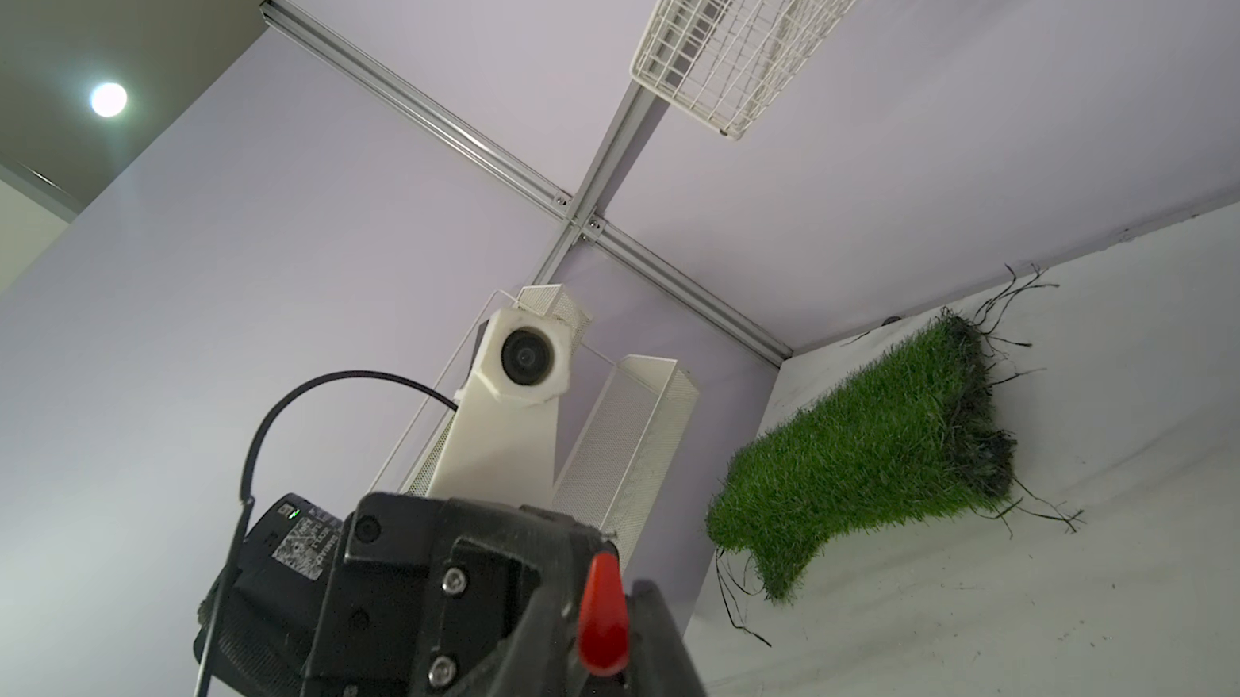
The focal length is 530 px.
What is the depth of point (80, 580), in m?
0.603
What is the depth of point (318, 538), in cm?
22.8
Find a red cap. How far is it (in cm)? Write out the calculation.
Position in the image: (600, 614)
Opposite edges: (602, 551), (602, 676)
Size in the image = 676 − 551 = 125 px
True size ≈ 2.2 cm
Depth = focal length × true size / size in the image = 530 × 2.2 / 125 = 9.3 cm
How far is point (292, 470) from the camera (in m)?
0.680
